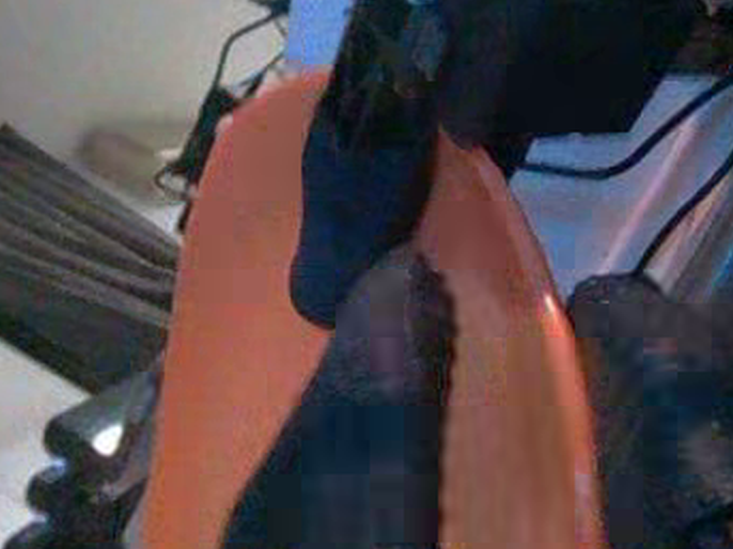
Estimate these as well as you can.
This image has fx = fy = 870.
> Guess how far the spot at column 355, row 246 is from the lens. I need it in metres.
around 0.185 metres
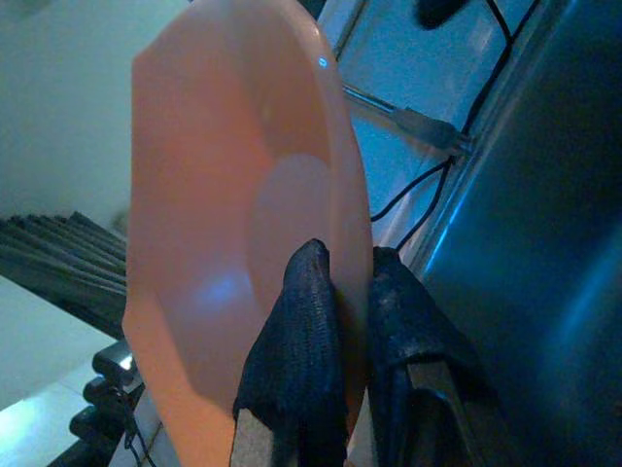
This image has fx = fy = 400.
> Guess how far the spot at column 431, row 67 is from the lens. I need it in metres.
around 0.459 metres
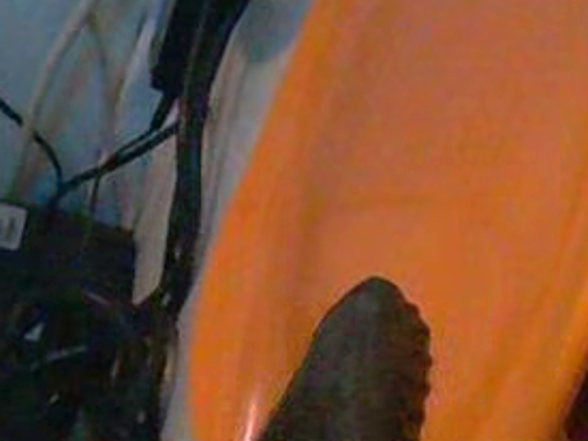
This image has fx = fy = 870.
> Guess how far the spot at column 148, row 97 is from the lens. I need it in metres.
around 0.544 metres
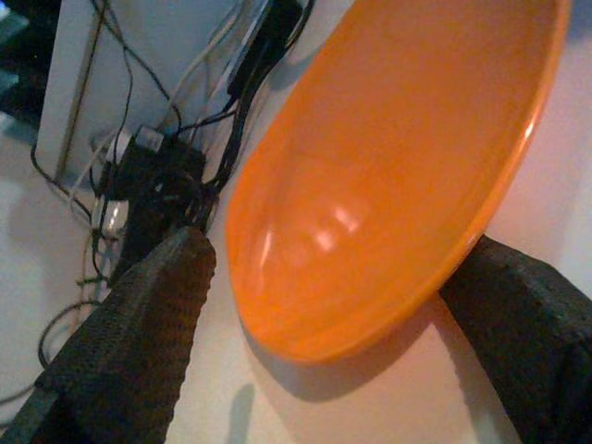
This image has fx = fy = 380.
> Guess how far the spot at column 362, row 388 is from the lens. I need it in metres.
around 0.130 metres
